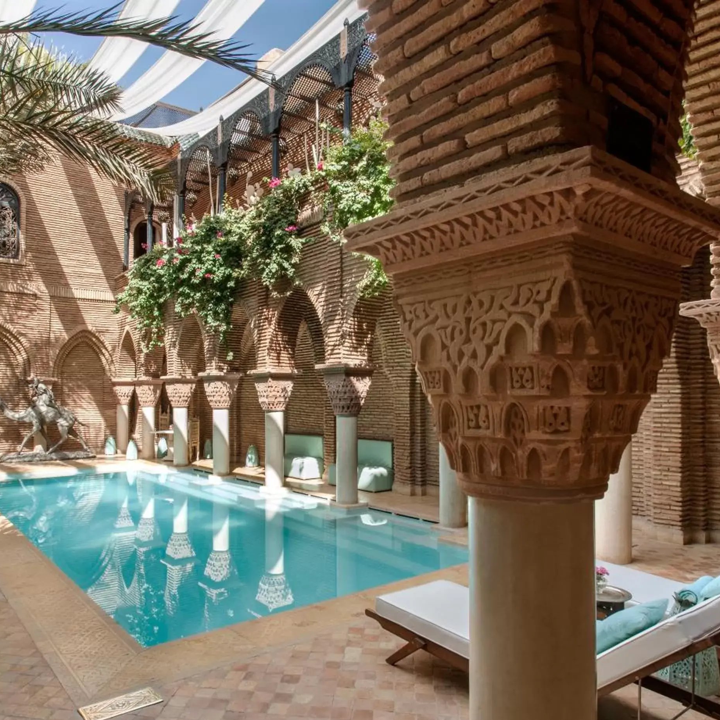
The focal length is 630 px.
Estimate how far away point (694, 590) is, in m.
4.15
